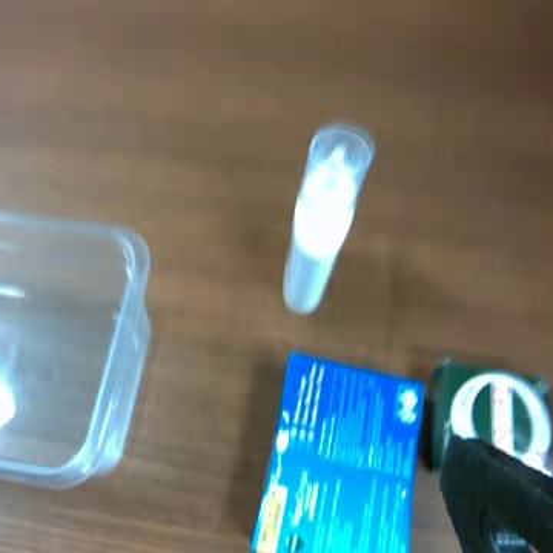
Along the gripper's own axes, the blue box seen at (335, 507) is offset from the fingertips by 62mm to the right, 150mm down and 116mm forward.
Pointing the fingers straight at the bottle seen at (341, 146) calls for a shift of 59mm to the right and 28mm up.
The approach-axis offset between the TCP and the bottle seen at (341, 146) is 173mm.
